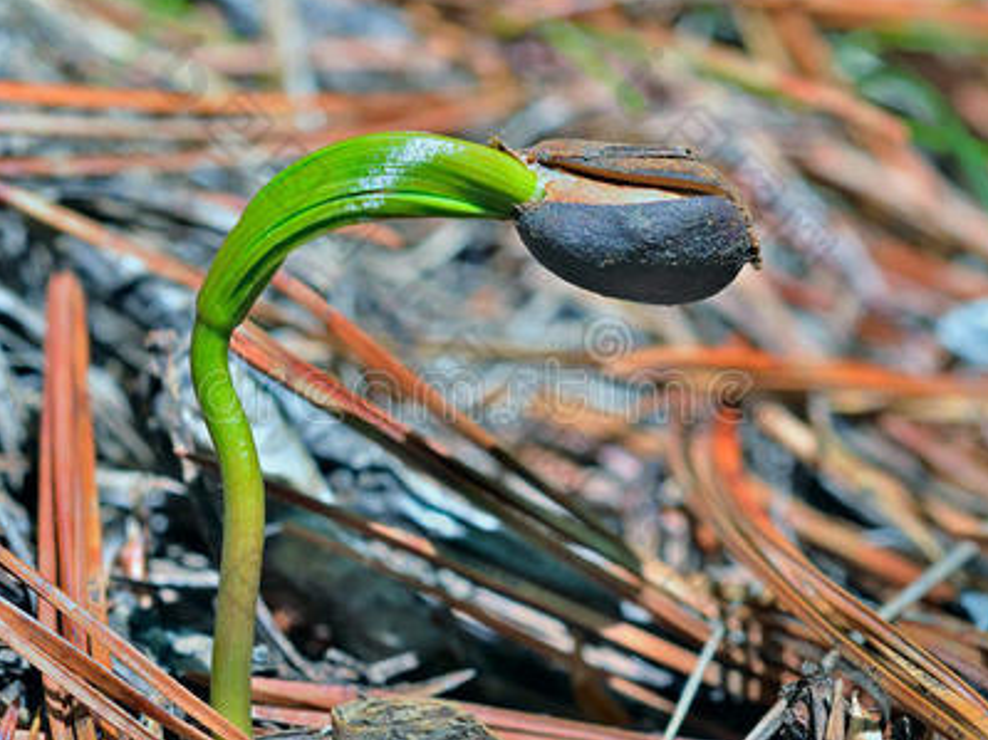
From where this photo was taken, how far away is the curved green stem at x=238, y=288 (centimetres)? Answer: Approximately 9.1 centimetres
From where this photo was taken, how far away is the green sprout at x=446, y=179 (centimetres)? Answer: Approximately 8.7 centimetres
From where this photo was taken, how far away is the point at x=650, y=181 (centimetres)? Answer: Approximately 8.6 centimetres
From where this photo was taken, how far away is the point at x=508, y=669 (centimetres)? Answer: Approximately 11.4 centimetres
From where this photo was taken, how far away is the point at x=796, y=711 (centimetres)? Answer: Approximately 9.7 centimetres
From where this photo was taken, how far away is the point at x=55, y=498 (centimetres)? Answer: Approximately 10.9 centimetres
